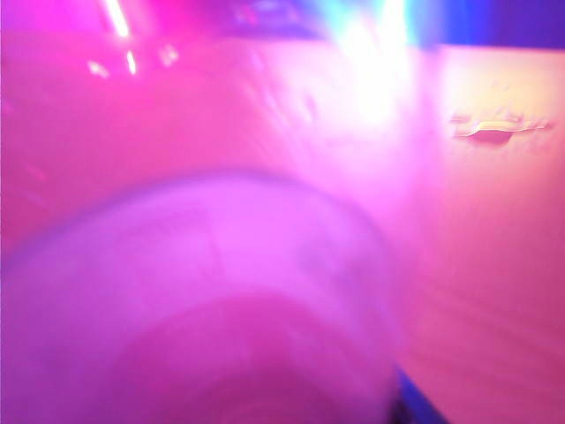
Ranking point (450,129) and point (506,192) by distance from the camera, which comes out farther?
[A] point (506,192)
[B] point (450,129)
=> B
I need to know: is point (441,317) nearer the camera than point (463,116) is?
[A] Yes
[B] No
=> A
checking depth order, point (546,298) or point (496,112) nearer the camera?
[A] point (546,298)
[B] point (496,112)
=> A
Depth to point (480,241), please.
[A] 56 mm
[B] 114 mm
[C] 466 mm
[D] 230 mm
=> D
Find the real distance, not the image one, between point (463,116) and point (480,241).
[A] 83 mm
[B] 45 mm
[C] 286 mm
[D] 154 mm
=> D
